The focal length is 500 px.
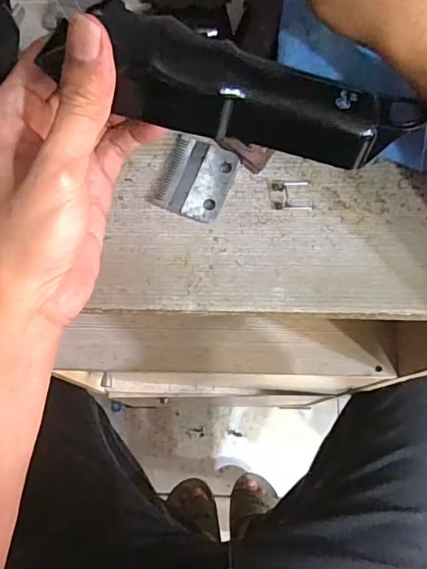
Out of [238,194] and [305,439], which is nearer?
[238,194]

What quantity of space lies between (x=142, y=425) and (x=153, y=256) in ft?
3.00

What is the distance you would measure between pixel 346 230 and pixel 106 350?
334mm

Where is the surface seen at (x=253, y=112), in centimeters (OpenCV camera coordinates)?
(1.9, -8.3, 25.1)

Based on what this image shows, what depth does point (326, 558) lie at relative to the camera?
1.729 ft

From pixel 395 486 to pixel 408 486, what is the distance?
0.046 feet

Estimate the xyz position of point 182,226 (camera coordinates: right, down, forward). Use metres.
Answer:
(-0.018, -0.033, 0.291)

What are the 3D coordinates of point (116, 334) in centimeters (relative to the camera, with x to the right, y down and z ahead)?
(-10.7, 5.6, 54.8)

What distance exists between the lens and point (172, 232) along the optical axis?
0.29m

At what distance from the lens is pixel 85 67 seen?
0.21m

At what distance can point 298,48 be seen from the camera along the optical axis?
28.7 cm

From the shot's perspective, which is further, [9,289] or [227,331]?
[227,331]

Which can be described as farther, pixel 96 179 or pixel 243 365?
pixel 243 365

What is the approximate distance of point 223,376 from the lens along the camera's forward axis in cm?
79.7

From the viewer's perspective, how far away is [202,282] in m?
0.28

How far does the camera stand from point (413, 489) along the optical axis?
1.836ft

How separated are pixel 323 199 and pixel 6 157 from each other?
0.560 feet

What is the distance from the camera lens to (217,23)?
312 millimetres

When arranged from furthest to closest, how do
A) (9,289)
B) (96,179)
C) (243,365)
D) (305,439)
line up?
(305,439) > (243,365) > (96,179) > (9,289)

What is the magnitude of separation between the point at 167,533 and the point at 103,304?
1.263 ft

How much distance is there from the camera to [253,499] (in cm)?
95.1

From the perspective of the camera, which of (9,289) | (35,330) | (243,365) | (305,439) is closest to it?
(9,289)

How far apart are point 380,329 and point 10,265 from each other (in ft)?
1.42
